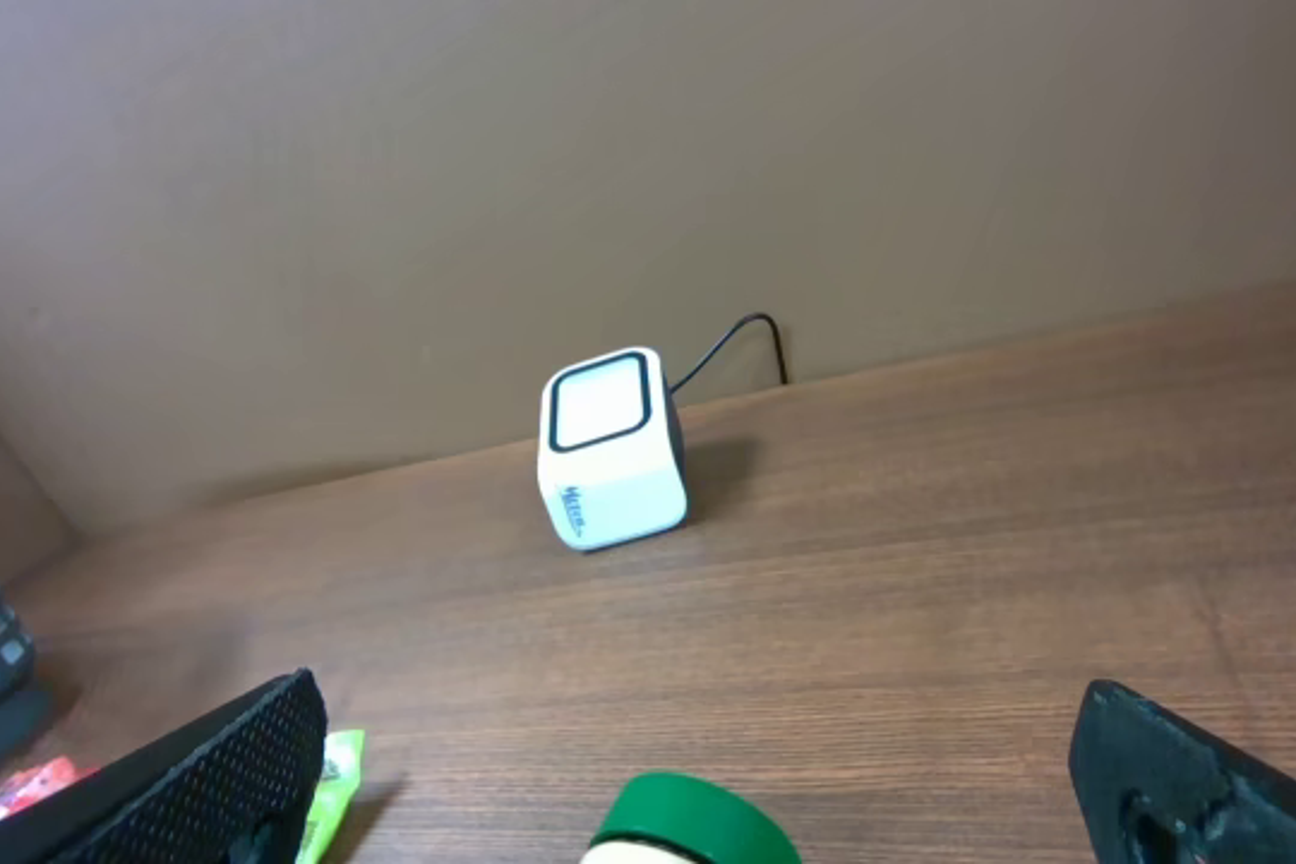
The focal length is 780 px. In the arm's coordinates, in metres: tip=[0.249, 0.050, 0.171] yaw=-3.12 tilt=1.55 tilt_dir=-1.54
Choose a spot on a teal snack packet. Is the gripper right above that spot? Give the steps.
Teal snack packet: at (346, 742)
Spot straight below the gripper: below the picture
Offset right in the picture: about -0.237 m
Offset up in the picture: about 0.203 m
Picture right, in the arm's axes = (cos(yaw), sin(yaw)) = (cos(-3.12), sin(-3.12)) = (-1.000, -0.022)
Picture up, in the arm's axes = (-sin(yaw), cos(yaw)) = (0.022, -1.000)
Move = offset right * picture right + offset up * picture up = -0.237 * (-1.000, -0.022) + 0.203 * (0.022, -1.000) = (0.241, -0.198) m
New position = tip + move = (0.249, 0.050) + (0.241, -0.198) = (0.490, -0.148) m
Length of the move = sqrt(0.241^2 + (-0.198)^2) = 0.312 m
Lined up (within 0.02 m)? 0.312 >= 0.02, so no
